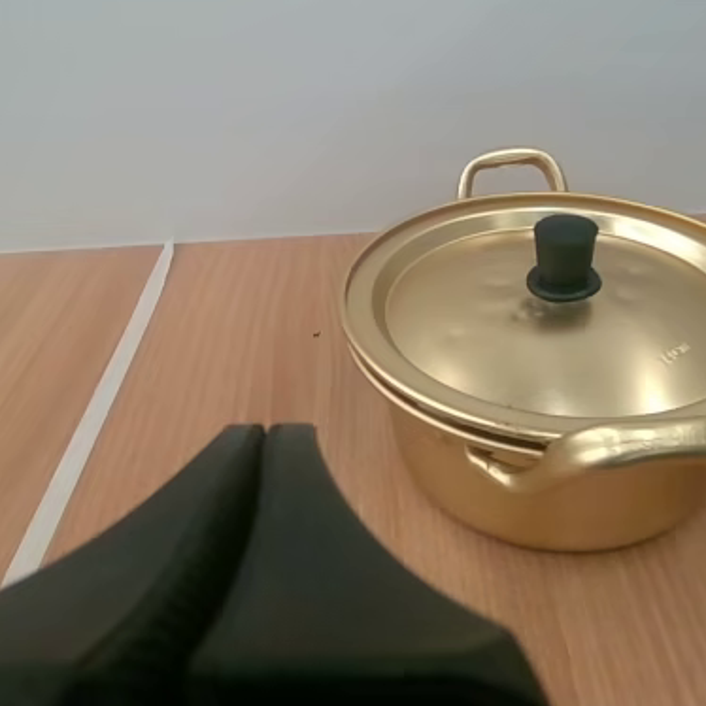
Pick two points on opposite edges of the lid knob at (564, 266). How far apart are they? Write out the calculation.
True size ~ 3.2 cm
Endpoints: (564, 214), (564, 301)
Size in pixels = 301 - 214 = 87 px
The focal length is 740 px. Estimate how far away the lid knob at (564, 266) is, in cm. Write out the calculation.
Distance from the camera = focal length * true size / size in pixels = 740 * 3.2 / 87 = 27.2 cm
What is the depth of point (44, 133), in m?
0.47
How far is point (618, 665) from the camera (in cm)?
22.9
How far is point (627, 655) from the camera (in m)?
0.23
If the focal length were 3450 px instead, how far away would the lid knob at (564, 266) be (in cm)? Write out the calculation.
Distance from the camera = focal length * true size / size in pixels = 3450 * 3.2 / 87 = 126.9 cm
